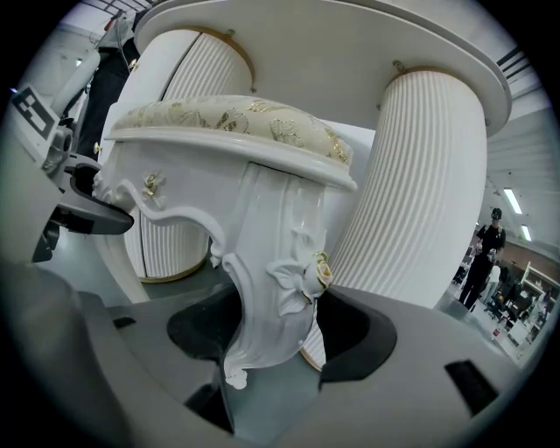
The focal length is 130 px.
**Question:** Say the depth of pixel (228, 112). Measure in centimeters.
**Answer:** 9.3 cm.

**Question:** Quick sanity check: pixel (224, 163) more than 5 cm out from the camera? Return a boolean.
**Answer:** True

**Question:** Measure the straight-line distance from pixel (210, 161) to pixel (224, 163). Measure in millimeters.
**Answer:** 15 mm.

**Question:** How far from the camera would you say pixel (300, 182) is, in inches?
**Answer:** 4.4 in.

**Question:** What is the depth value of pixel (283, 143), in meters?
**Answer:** 0.098 m.

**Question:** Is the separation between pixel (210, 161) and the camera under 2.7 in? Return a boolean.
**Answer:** False

